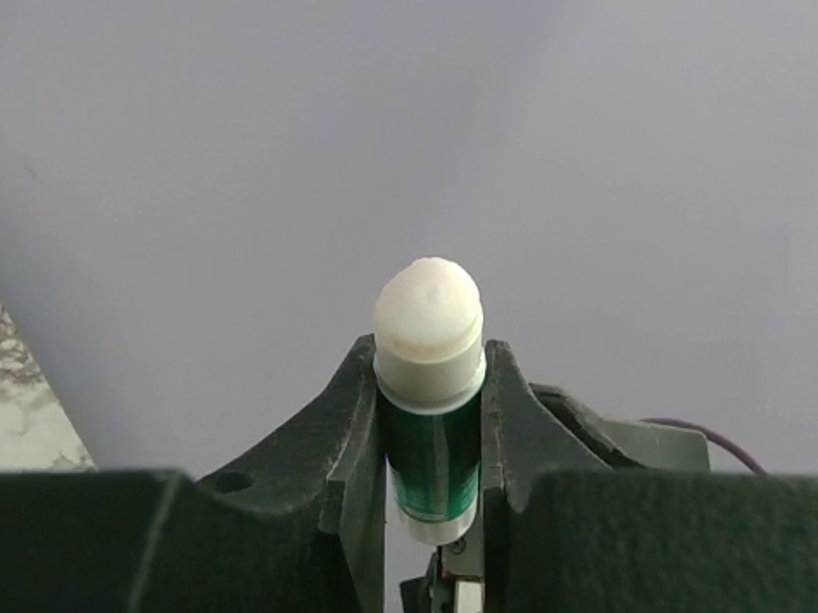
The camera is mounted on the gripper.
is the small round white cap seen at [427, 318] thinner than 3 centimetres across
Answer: yes
